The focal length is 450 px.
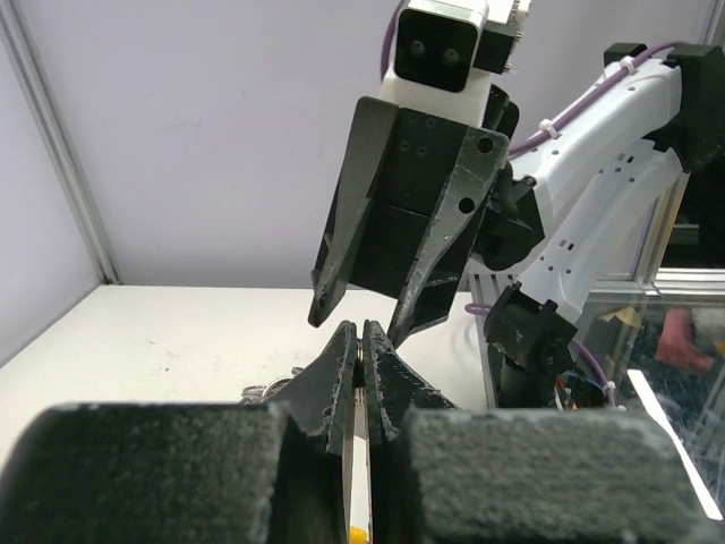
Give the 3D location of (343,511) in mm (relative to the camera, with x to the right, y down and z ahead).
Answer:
(-3, 35, 66)

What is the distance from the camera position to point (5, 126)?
2.253ft

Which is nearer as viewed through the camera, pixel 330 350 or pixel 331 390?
pixel 331 390

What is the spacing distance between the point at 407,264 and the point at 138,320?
640 mm

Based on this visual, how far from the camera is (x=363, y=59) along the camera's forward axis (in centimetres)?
64.5

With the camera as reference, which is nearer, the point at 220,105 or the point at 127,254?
the point at 220,105

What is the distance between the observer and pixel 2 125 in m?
0.682

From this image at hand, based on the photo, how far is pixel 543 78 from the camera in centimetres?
64.2

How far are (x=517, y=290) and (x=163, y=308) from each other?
590 mm

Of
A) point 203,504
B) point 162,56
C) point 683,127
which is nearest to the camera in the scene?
point 203,504

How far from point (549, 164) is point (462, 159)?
181mm

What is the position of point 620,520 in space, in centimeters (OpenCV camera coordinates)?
(1.7, 1.6, 2.9)

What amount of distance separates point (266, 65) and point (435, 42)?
0.522 m

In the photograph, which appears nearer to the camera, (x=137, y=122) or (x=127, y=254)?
(x=137, y=122)

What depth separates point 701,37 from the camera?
1.928ft

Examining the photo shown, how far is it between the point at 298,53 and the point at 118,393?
0.543m

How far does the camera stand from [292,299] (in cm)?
77.5

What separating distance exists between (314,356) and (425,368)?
159 millimetres

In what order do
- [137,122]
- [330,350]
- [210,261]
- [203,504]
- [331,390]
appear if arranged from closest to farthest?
[203,504] → [331,390] → [330,350] → [137,122] → [210,261]

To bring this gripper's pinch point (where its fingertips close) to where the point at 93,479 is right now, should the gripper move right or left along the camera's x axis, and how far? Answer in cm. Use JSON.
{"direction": "left", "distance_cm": 1.9}

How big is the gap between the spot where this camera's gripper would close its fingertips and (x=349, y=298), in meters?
0.619

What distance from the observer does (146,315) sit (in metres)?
0.751

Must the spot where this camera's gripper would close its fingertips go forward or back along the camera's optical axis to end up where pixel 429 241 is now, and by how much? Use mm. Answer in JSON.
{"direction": "forward", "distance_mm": 55}

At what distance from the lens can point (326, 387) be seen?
0.089 metres

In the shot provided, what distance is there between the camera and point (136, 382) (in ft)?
2.002

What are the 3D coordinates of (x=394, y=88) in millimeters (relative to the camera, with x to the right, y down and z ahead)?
(17, -102, 242)

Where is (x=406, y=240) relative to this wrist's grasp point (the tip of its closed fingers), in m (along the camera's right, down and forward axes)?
(0.024, -0.038, 0.098)
